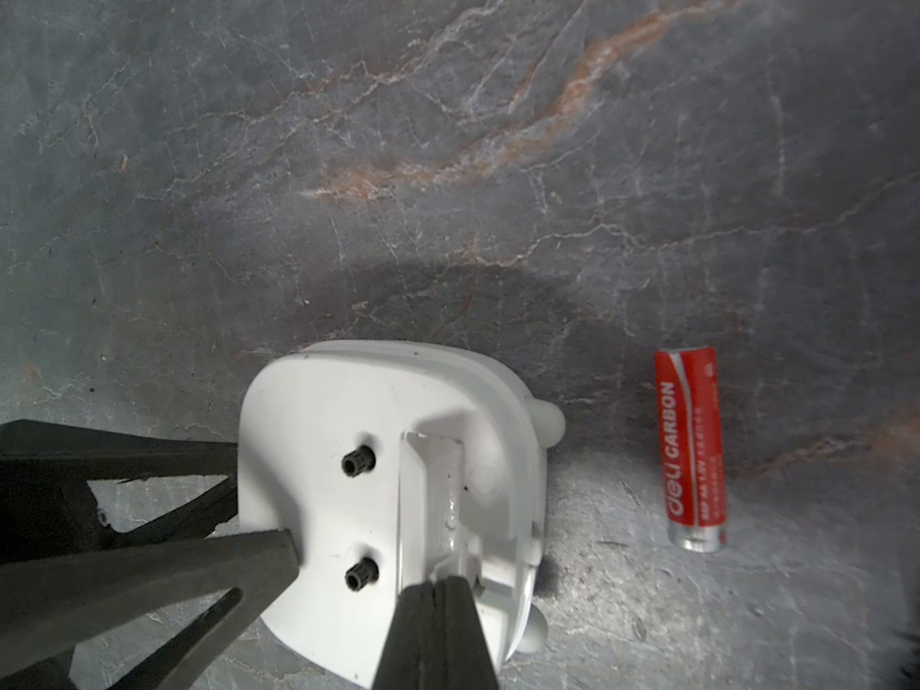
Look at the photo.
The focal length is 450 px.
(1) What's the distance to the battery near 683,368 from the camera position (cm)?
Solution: It's about 10.9 centimeters away.
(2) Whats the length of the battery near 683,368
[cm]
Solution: 4.8 centimeters end to end.
